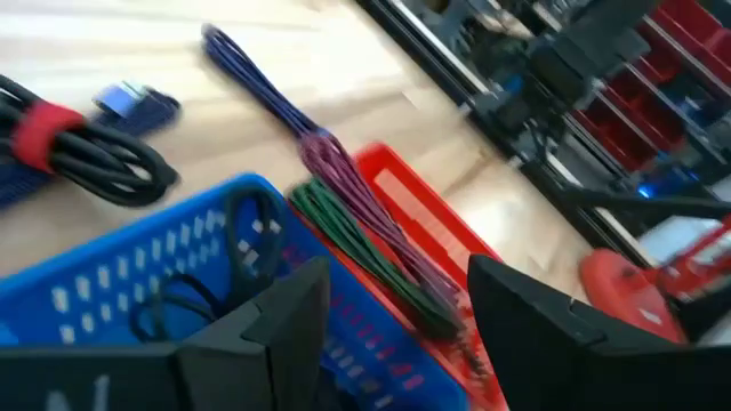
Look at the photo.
[request] To hold on to the blue USB plug near <130, 103> for as long as possible while panning, which way should the camera go, left or right?
[reply] left
[request] A puck slides from the blue USB plug near <130, 103> horizontally toward the right border of the image. Will it go over the image's central vertical line?
[reply] yes
